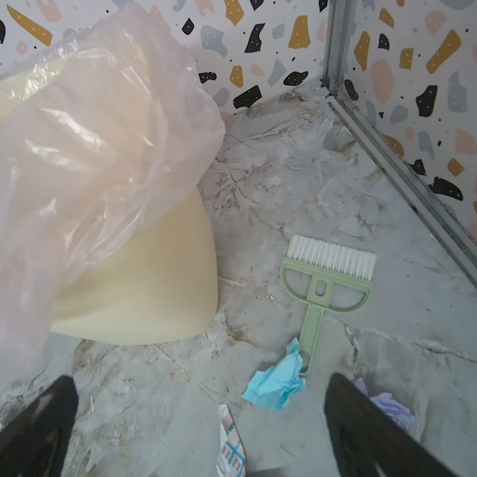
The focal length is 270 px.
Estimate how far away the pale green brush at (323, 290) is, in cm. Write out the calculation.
Actual span ~ 16.2 cm
Edge pixels: (302, 375), (335, 244)
Span in the image = sqrt((335 - 302)**2 + (375 - 244)**2) = 135 px
Depth = focal length * actual span / span in the image = 270 * 16.2 / 135 = 32.4 cm
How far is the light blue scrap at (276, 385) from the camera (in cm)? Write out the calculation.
Actual span ~ 7.1 cm
Edge pixels: (255, 404), (302, 362)
Span in the image = sqrt((302 - 255)**2 + (404 - 362)**2) = 63 px
Depth = focal length * actual span / span in the image = 270 * 7.1 / 63 = 30.4 cm
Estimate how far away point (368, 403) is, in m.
0.076
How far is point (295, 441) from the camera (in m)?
0.284
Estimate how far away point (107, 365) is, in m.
0.379
